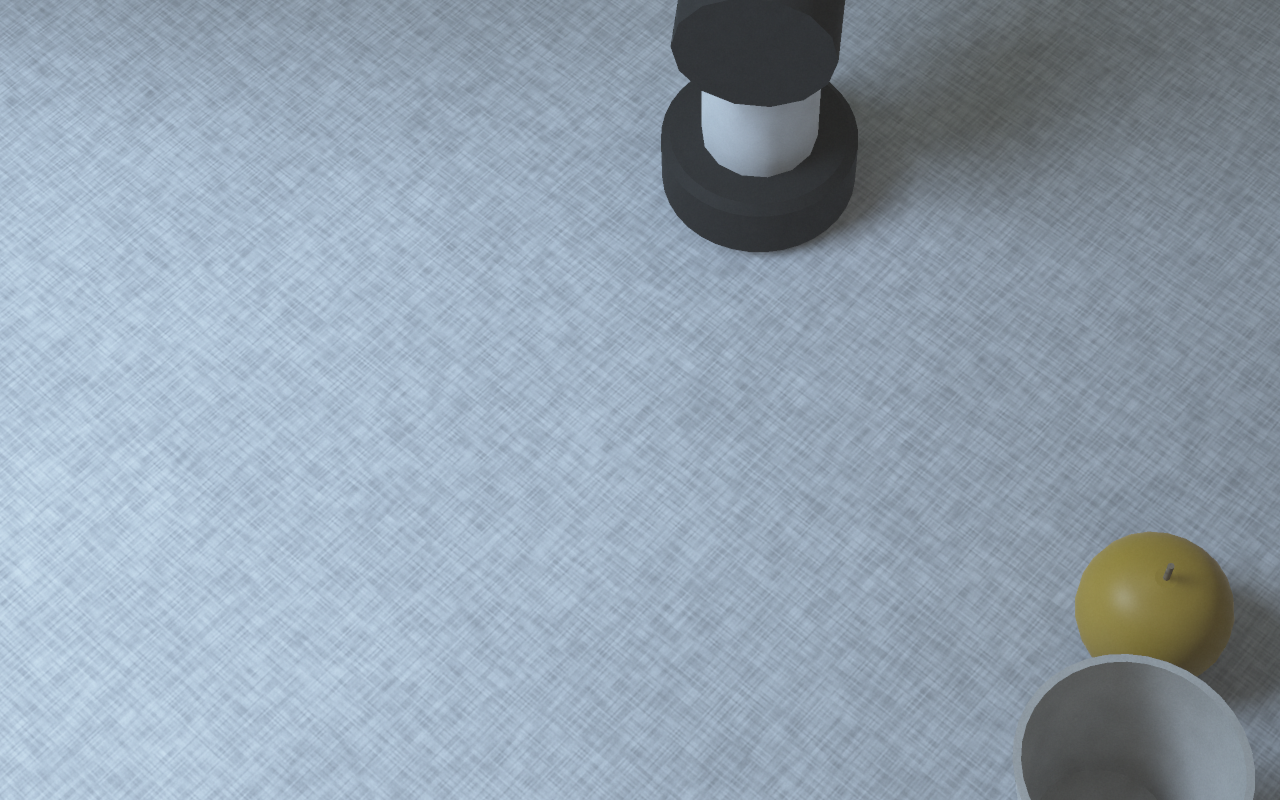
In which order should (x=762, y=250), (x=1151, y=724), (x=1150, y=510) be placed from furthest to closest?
(x=762, y=250), (x=1150, y=510), (x=1151, y=724)

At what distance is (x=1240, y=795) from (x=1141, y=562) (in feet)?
0.341

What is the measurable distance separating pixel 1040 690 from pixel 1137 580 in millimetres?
74

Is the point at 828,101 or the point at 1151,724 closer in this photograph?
the point at 1151,724

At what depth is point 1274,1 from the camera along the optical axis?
3.448 feet

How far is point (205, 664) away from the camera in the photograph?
893mm

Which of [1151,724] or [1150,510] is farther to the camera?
[1150,510]

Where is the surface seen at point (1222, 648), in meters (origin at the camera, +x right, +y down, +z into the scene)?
(0.222, 0.095, 0.849)

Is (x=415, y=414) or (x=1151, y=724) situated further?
(x=415, y=414)

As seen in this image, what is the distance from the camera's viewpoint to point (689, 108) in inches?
38.78

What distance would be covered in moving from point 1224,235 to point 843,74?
0.621ft

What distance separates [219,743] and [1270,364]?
466 mm

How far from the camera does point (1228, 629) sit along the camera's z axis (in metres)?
0.846

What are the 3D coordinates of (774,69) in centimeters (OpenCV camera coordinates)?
(5.3, -13.1, 88.4)

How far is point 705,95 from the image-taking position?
942mm

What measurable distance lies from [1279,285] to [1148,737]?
242 mm

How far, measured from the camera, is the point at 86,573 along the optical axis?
916mm

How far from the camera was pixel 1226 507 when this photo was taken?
916mm

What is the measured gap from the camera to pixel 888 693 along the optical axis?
878 mm

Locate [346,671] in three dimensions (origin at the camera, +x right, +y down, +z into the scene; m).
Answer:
(-0.117, 0.109, 0.890)

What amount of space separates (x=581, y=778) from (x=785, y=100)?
28.3 centimetres

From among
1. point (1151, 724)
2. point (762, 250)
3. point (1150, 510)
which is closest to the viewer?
point (1151, 724)

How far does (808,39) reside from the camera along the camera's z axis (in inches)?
34.07
